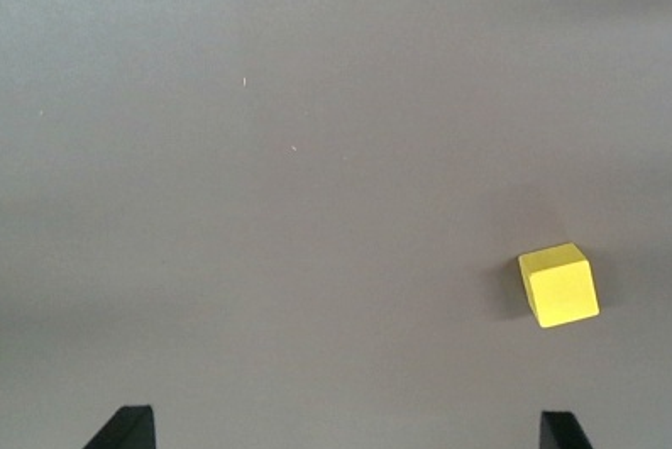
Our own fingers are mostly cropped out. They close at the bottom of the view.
Prompt: lateral offset of the yellow cube from the end effector's fingertips. A rough figure will do.
Response: 14 cm to the right

Prompt: With 20 cm more along my pointing direction, would I still be short of the yellow cube?
Response: Yes

